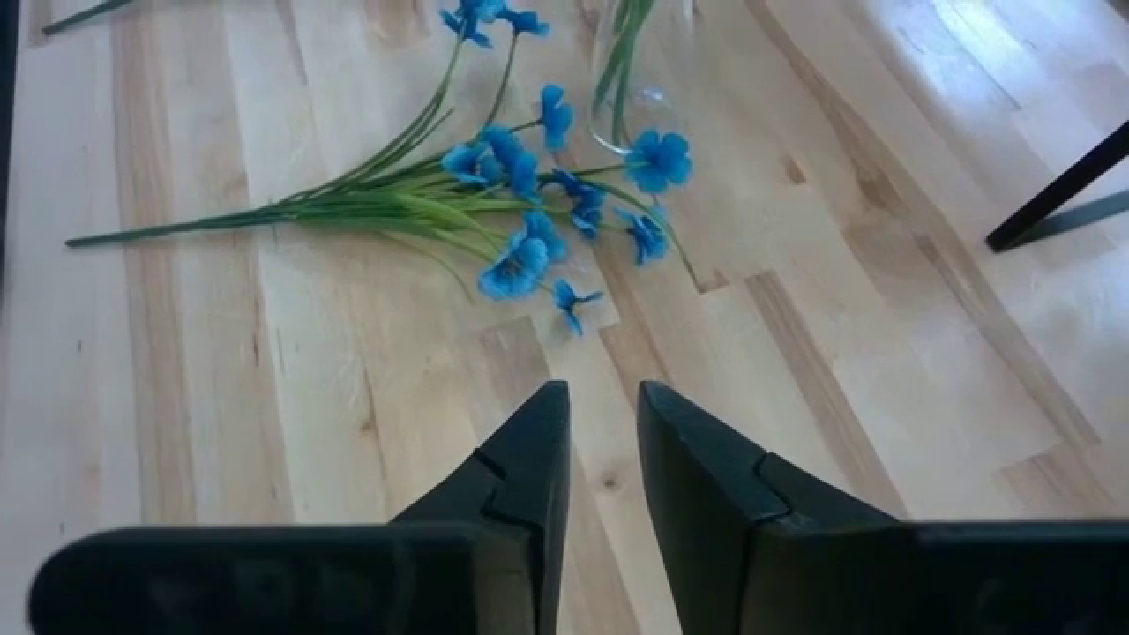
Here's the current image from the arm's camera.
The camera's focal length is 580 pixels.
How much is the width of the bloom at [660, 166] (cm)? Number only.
3.6

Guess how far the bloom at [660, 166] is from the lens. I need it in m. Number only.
0.324

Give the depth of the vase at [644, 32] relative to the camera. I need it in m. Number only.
0.288

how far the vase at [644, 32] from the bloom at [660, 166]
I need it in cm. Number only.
7.0

